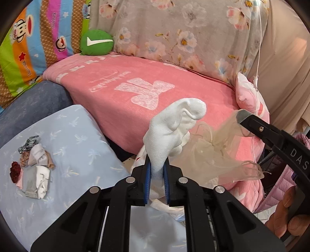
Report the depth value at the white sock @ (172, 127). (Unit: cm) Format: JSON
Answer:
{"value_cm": 10.4}
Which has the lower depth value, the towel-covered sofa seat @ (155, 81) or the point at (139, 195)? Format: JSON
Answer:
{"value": "point at (139, 195)"}
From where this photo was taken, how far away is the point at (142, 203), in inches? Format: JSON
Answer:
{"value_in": 2.6}
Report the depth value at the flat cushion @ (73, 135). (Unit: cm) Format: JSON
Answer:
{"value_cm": 33.3}
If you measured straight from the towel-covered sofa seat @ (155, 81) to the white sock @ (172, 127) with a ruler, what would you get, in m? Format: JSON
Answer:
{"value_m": 0.563}
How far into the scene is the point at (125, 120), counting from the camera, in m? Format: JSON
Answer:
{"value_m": 0.451}
